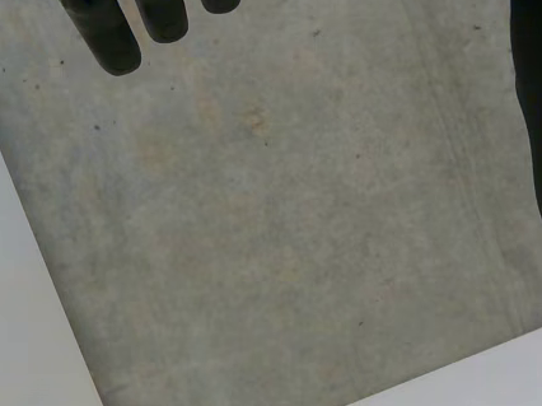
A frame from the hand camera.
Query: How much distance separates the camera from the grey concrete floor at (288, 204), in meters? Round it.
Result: Looks like 0.67m.
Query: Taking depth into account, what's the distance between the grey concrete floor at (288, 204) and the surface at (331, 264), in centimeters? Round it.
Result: roughly 10cm
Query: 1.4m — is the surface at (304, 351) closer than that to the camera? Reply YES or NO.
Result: YES
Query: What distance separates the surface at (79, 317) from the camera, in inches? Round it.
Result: About 27in.
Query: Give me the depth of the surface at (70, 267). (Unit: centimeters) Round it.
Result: Somewhere near 68cm.
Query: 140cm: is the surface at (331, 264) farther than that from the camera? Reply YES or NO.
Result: NO
